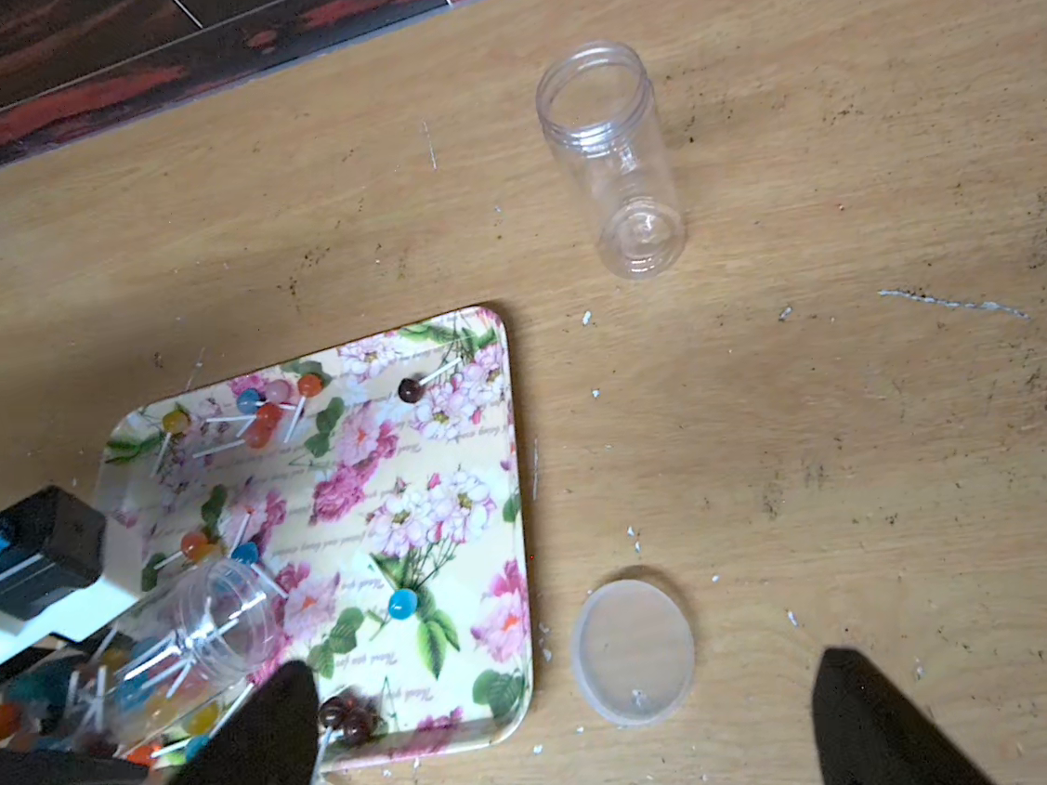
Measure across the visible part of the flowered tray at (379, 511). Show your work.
Actual size ≈ 23.0 cm
Edge pixels: (284, 364), (403, 757)
Size in the image = √((403 - 284)² + (757 - 364)²) = 411 px
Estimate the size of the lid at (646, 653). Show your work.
Actual size ≈ 5.4 cm
Edge pixels: (572, 653), (693, 653)
Size in the image = 693 - 572 = 121 px
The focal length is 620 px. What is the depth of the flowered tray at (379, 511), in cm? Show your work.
Depth = focal length · actual size / size in the image = 620 · 23.0 / 411 = 34.7 cm
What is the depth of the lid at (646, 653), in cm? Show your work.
Depth = focal length · actual size / size in the image = 620 · 5.4 / 121 = 27.7 cm
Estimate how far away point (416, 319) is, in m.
0.41
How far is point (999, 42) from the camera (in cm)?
35.8
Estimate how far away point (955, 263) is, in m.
0.31
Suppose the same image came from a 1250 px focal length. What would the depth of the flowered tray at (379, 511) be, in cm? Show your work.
Depth = focal length · actual size / size in the image = 1250 · 23.0 / 411 = 70.0 cm
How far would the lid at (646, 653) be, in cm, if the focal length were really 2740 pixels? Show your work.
Depth = focal length · actual size / size in the image = 2740 · 5.4 / 121 = 122.3 cm
